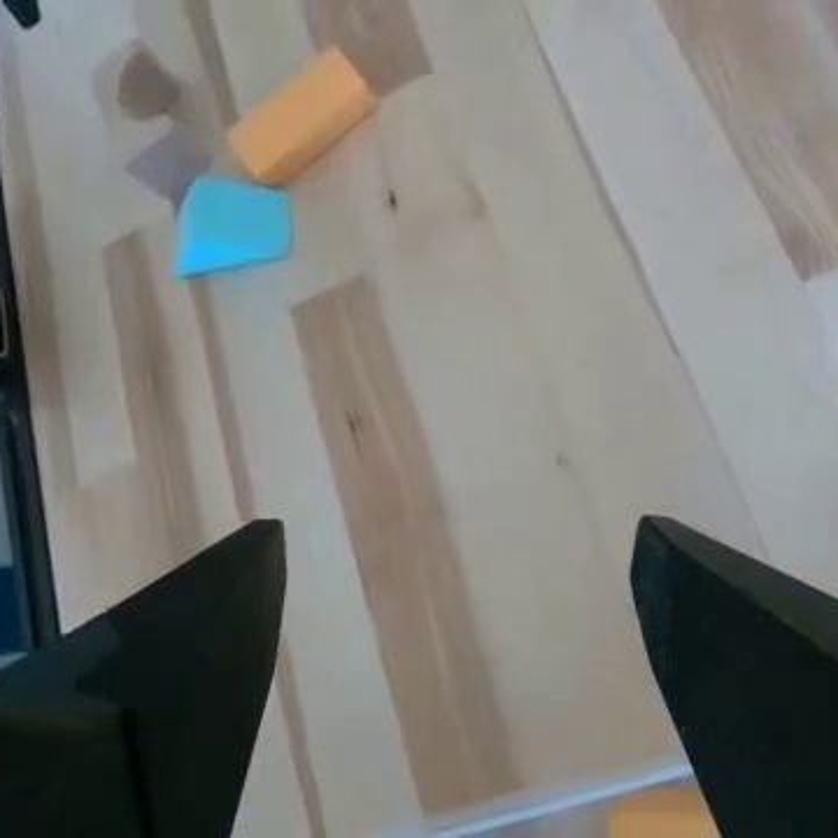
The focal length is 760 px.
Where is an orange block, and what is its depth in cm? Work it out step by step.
Location: (322, 103)
Edges: (247, 166), (358, 74)
Size in the image = sqrt((358 - 247)**2 + (166 - 74)**2) = 144 px
Actual size ~ 6.0 cm
Depth = focal length * actual size / size in the image = 760 * 6.0 / 144 = 31.7 cm
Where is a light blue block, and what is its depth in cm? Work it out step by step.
Location: (233, 212)
Edges: (180, 226), (292, 226)
Size in the image = 292 - 180 = 112 px
Actual size ~ 4.7 cm
Depth = focal length * actual size / size in the image = 760 * 4.7 / 112 = 31.9 cm
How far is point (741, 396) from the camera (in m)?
0.24
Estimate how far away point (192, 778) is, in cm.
7.2
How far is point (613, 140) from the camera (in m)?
0.28
